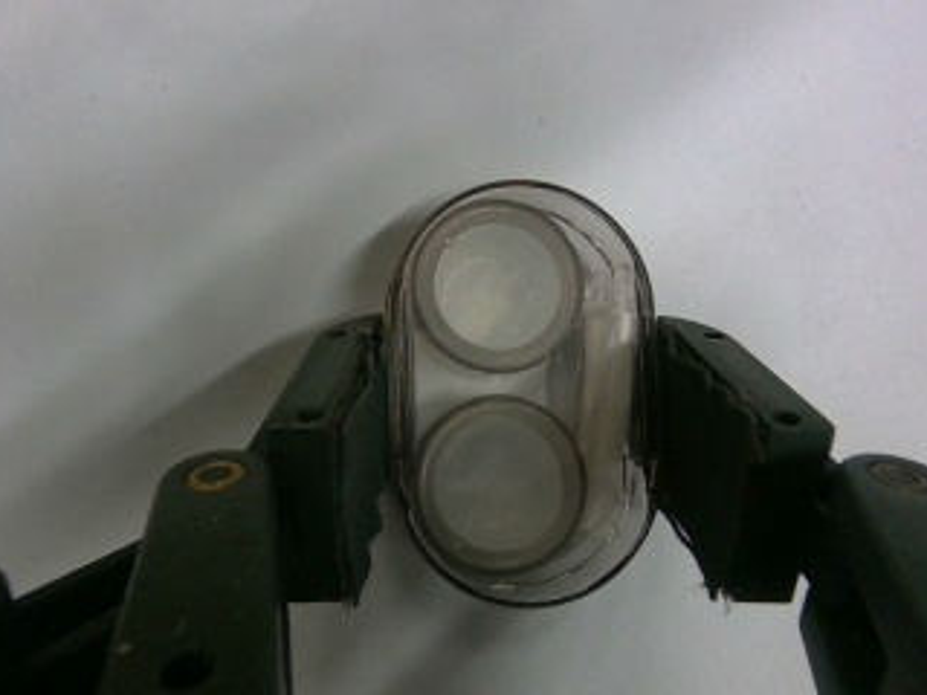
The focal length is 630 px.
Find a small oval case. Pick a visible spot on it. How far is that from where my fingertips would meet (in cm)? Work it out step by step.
Where the fingertips would meet: pixel (514, 389), depth ≈ 11.4 cm
Small oval case: pixel (519, 392), depth ≈ 8.5 cm
Forward = object depth - fingertip depth = 8.5 - 11.4 = -2.9 cm
Right of the fingertips ≈ -0.2 cm
Down from the fingertips ≈ -0.1 cm
Straight-line distance = √(forward² + right² + down²) = √((-2.9)² + (-0.2)² + (-0.1)²) = 2.9 cm
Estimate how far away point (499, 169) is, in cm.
11.4
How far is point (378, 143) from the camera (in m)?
0.112
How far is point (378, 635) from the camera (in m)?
0.105
